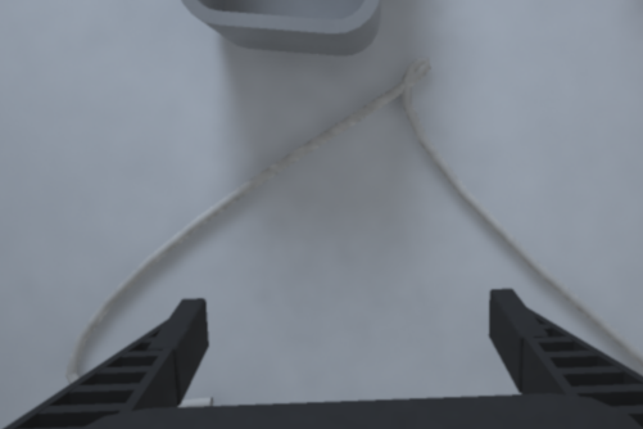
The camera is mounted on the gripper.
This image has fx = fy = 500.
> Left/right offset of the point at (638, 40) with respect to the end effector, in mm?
Right: 120 mm
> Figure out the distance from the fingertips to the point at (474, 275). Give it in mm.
73 mm
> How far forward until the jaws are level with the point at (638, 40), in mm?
60 mm
